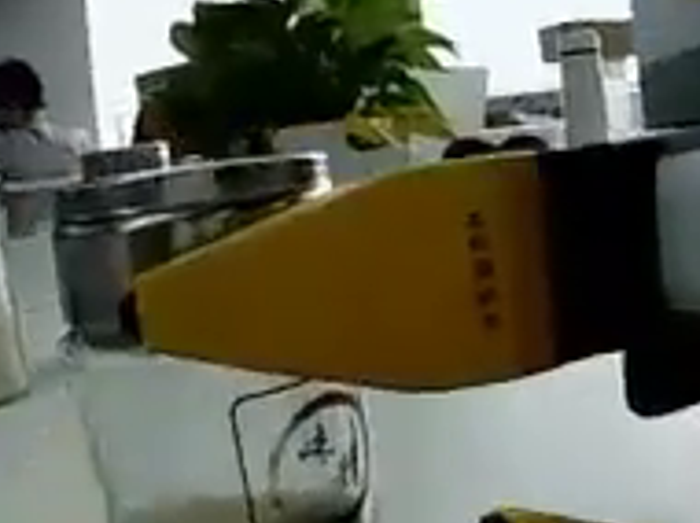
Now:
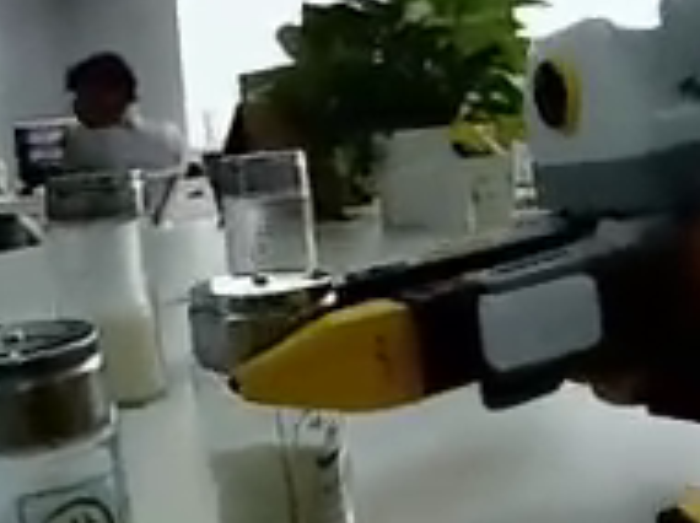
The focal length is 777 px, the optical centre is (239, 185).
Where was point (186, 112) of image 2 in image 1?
[96, 117]
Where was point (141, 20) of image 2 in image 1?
[50, 26]
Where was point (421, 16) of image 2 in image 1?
[315, 10]
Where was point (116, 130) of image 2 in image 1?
[22, 137]
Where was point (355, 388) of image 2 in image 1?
moved
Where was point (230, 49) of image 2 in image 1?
[140, 54]
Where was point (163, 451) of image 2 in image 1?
[17, 448]
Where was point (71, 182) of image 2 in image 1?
out of view
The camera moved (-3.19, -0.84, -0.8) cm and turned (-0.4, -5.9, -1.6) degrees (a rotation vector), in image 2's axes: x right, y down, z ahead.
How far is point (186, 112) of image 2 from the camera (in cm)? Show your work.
Same point in image 1: (96, 117)
Lens distortion: small
With the camera's turn undone = (96, 117) rotated by (0.4, 5.9, 1.6) degrees = (179, 110)
Parallax in x = 179 - 186 = -7 px, too small to triangulate
Depth by eye ≈ 450.5 cm
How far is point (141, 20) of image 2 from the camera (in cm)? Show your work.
Same point in image 1: (50, 26)
Lens distortion: too large to triangulate
Depth by eye ≈ 480.9 cm
